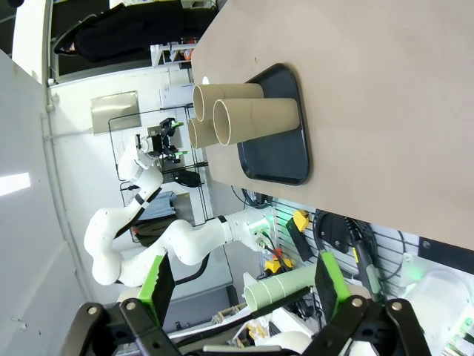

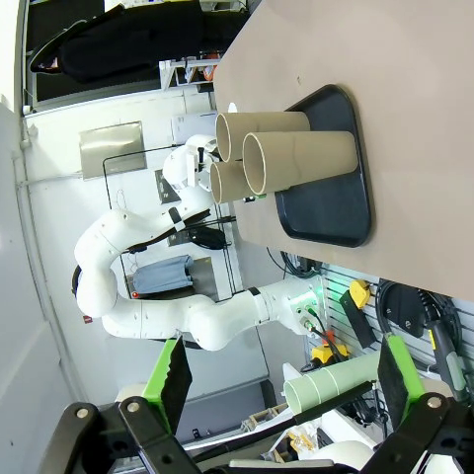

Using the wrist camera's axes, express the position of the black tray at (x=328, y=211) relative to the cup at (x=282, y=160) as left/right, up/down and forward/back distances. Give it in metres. right: 0.087 m / down: 0.049 m / forward: 0.187 m
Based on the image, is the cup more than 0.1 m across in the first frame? no
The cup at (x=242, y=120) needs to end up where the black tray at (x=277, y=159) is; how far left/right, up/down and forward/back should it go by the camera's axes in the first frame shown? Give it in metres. right: 0.087 m / down: 0.049 m / forward: 0.188 m
